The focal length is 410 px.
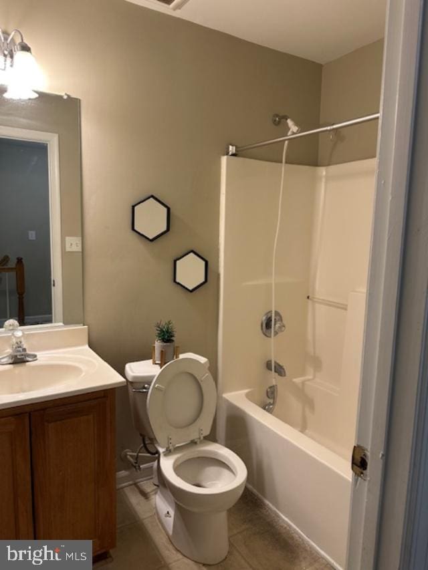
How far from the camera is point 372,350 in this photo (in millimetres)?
729

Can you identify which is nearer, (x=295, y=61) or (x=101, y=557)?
(x=101, y=557)

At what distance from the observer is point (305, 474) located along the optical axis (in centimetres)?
192

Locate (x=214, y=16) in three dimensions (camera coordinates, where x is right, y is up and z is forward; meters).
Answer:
(0.00, 1.41, 2.14)

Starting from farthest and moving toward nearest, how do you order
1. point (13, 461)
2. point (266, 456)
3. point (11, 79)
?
point (266, 456) > point (11, 79) > point (13, 461)

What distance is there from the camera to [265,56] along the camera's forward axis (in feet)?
8.12

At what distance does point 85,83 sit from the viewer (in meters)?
1.97

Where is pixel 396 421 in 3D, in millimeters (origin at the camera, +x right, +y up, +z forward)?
(308, -231, 691)

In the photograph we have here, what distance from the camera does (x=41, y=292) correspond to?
78.7 inches

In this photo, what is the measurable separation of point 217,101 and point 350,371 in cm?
177

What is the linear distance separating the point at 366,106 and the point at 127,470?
2.54 m

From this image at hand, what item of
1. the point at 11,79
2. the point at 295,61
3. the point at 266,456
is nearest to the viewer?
the point at 11,79

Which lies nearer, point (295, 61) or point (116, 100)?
point (116, 100)

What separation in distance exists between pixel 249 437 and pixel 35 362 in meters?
1.20

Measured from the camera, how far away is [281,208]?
261 centimetres

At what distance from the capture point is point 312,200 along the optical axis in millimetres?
2740

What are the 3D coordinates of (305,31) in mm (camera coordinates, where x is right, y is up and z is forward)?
(512, 1415, 2279)

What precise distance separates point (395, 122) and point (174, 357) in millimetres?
1663

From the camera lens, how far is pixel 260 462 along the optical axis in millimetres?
2225

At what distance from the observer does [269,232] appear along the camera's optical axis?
102 inches

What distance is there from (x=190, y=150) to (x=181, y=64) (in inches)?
17.5

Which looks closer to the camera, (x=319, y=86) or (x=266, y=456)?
(x=266, y=456)

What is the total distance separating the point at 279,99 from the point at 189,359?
1716 millimetres
